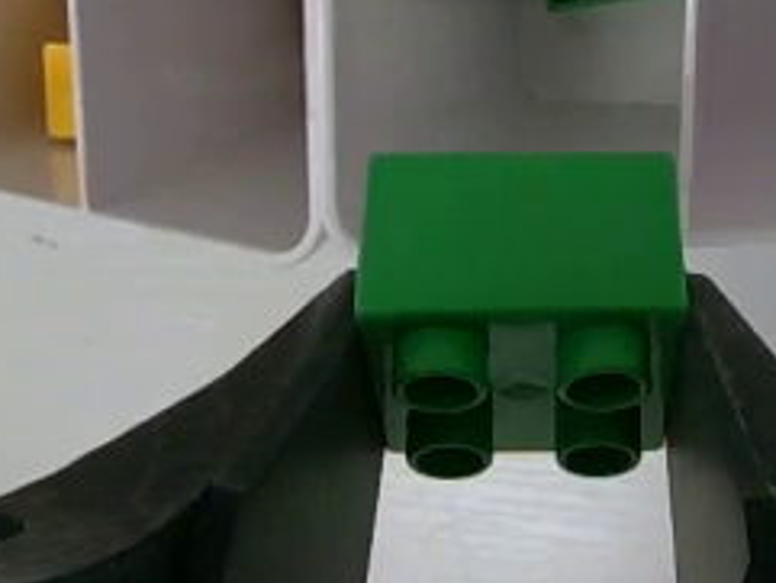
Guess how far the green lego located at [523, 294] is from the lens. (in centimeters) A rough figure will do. It's 13 cm away.
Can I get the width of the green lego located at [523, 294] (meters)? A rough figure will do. The green lego located at [523, 294]: about 0.03 m.
